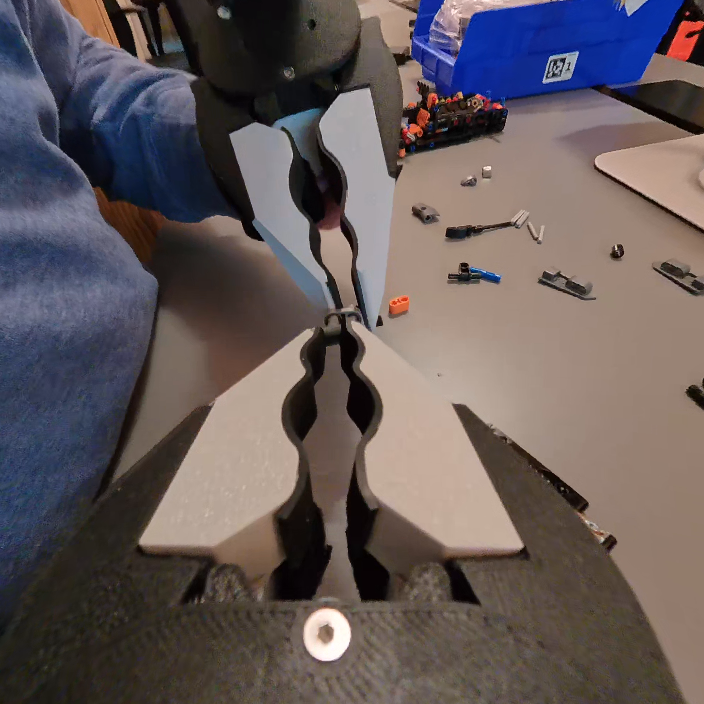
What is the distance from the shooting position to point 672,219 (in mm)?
346

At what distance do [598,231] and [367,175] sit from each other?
0.26 m

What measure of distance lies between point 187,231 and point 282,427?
35.9 centimetres

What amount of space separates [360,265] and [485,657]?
0.455ft

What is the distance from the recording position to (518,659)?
4.7cm

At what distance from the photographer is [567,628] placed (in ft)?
0.18

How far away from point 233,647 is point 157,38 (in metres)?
2.99

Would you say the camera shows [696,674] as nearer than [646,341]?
Yes

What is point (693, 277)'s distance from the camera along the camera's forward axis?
11.37 inches

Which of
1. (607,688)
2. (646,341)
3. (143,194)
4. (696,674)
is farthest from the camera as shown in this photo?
(143,194)

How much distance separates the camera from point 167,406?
23.5cm

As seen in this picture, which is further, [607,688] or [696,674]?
[696,674]

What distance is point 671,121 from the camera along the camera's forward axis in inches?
19.89

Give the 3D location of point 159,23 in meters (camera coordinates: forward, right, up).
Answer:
(2.144, -1.068, 1.797)

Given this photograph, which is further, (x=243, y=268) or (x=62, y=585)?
(x=243, y=268)

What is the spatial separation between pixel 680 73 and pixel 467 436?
31.64 inches

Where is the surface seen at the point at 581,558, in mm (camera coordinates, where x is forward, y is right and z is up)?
(64, 36, -33)

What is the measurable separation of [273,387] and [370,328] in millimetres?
80

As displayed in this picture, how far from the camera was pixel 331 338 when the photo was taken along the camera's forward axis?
14.6 cm

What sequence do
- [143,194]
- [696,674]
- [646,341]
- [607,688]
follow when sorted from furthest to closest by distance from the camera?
[143,194]
[646,341]
[696,674]
[607,688]

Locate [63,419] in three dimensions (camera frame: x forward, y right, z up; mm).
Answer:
(166, -130, -30)

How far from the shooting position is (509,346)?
255mm

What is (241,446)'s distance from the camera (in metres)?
0.08
